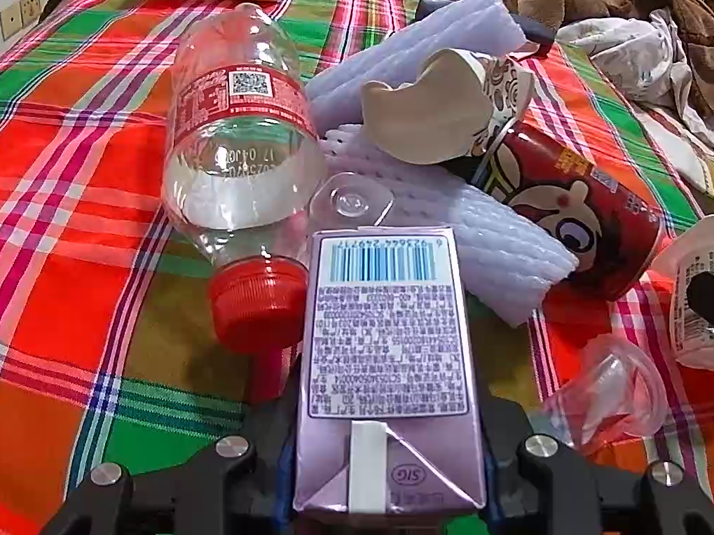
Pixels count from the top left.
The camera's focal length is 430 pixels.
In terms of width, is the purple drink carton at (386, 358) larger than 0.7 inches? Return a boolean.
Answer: True
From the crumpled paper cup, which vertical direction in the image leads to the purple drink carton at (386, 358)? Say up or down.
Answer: Down.
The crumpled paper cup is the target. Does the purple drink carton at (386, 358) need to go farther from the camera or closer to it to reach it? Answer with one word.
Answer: Farther.
